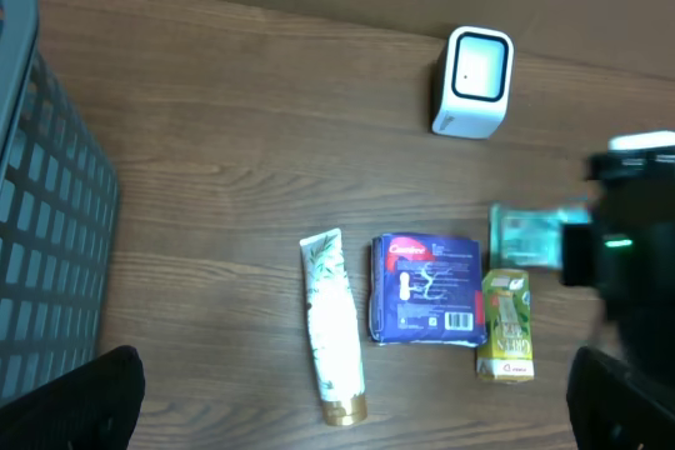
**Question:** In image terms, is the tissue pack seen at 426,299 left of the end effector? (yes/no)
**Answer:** No.

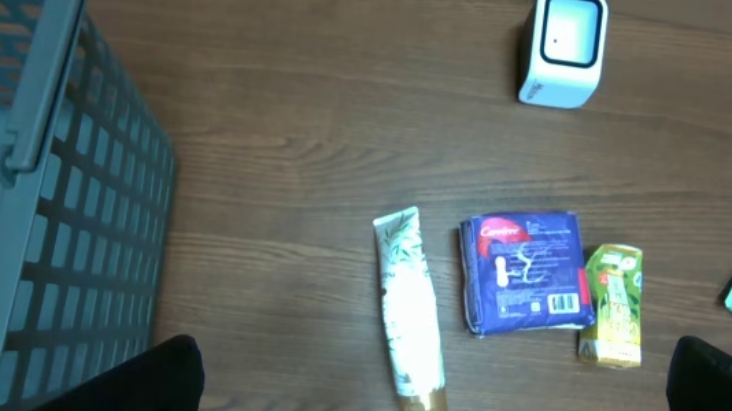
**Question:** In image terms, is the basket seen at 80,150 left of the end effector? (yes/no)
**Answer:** Yes.

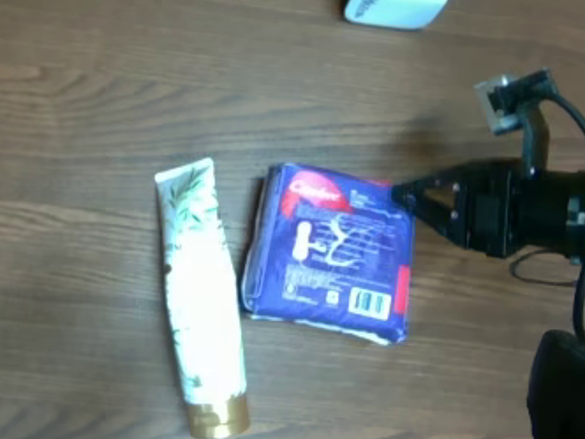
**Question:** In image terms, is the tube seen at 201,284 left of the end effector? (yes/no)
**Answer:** Yes.

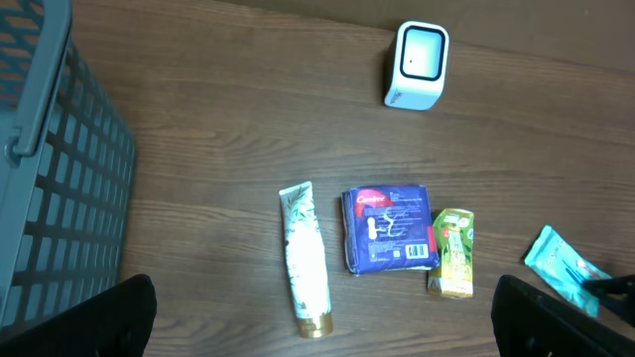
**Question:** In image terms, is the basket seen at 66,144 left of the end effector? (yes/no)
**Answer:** Yes.

